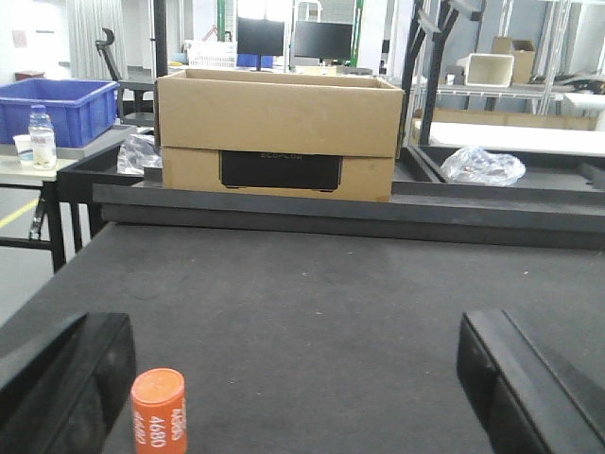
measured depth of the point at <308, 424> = 497 mm.
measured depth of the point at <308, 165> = 932 mm.
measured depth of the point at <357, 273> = 810 mm.
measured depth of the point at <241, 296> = 720 mm.
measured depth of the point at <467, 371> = 98 mm.
